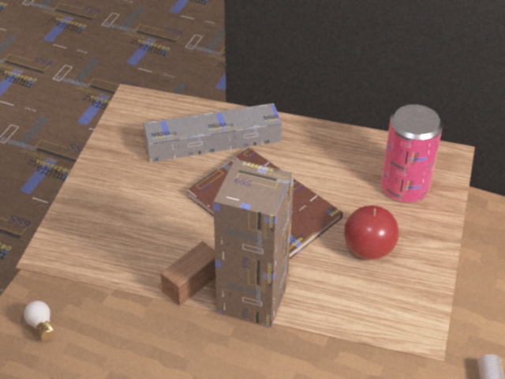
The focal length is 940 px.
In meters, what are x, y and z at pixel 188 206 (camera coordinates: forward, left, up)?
(1.251, 0.086, -0.023)

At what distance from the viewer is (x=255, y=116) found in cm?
132.6

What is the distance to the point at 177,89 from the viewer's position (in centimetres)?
236.8

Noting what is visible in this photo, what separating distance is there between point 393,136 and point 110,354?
1.447ft

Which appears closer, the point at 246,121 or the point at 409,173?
the point at 409,173

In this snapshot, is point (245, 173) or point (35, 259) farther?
point (35, 259)

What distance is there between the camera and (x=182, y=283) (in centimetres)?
111.2

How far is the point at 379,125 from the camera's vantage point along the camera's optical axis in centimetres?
165.7

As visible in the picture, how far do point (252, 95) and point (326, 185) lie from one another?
490 mm

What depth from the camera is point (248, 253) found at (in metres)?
1.033

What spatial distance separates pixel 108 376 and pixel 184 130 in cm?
38.3

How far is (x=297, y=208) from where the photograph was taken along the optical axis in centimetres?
123.4

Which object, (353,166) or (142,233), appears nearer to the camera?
(142,233)

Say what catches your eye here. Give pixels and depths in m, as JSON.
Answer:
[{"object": "bulb", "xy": [39, 319], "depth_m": 1.092}, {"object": "can", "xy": [411, 152], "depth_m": 1.190}]

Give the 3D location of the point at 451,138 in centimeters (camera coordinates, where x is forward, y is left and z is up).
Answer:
(161.2, -34.1, 8.7)

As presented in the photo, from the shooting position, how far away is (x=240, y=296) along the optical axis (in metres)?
1.092

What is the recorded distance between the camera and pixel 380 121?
64.90 inches

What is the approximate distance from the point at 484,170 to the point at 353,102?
256 mm
